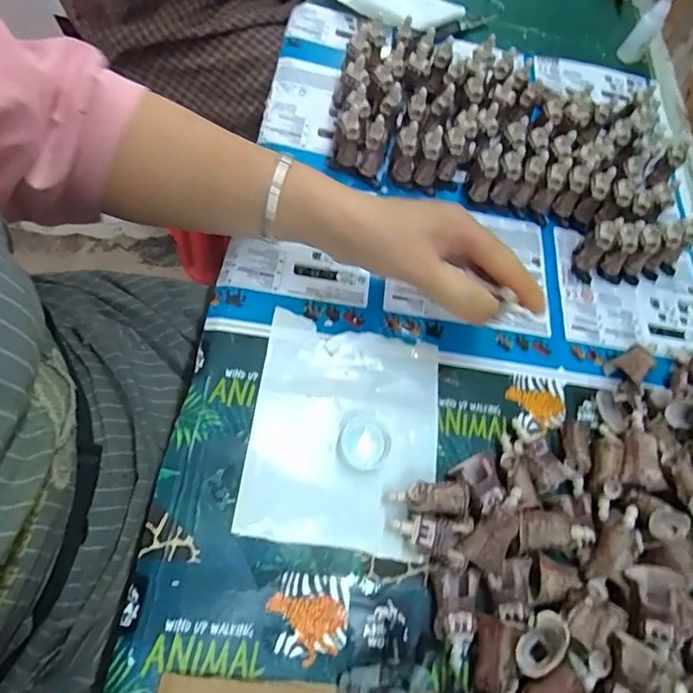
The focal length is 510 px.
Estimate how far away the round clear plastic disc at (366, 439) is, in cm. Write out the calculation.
Endpoints: (363, 413), (363, 472)
Real span ~ 3.8 cm
Apparent span = 472 - 413 = 59 px
Distance = focal length * real span / apparent span = 510 * 3.8 / 59 = 32.8 cm
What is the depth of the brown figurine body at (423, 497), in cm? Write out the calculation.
Endpoints: (386, 494), (469, 500)
Real span ~ 5.1 cm
Apparent span = sqrt((469 - 386)**2 + (500 - 494)**2) = 83 px
Distance = focal length * real span / apparent span = 510 * 5.1 / 83 = 31.3 cm
